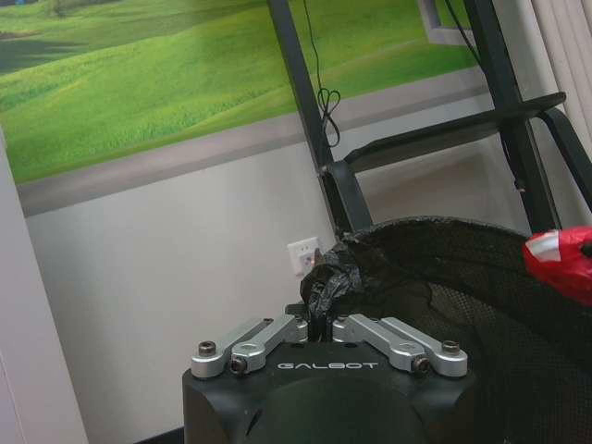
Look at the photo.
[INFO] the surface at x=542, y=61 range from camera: 92.1 cm
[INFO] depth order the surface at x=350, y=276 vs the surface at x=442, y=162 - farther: the surface at x=442, y=162
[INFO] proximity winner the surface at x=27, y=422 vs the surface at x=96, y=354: the surface at x=27, y=422
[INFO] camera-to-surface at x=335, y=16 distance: 100.4 cm
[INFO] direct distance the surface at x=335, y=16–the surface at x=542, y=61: 55.3 cm
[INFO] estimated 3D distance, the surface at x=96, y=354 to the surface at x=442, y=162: 105.8 cm
